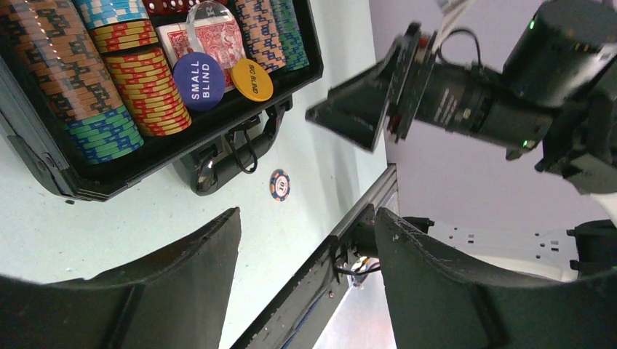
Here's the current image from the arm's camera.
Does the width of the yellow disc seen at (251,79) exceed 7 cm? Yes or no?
No
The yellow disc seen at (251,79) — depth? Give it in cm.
30.7 cm.
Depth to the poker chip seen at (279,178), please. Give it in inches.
Estimated at 16.4 in.
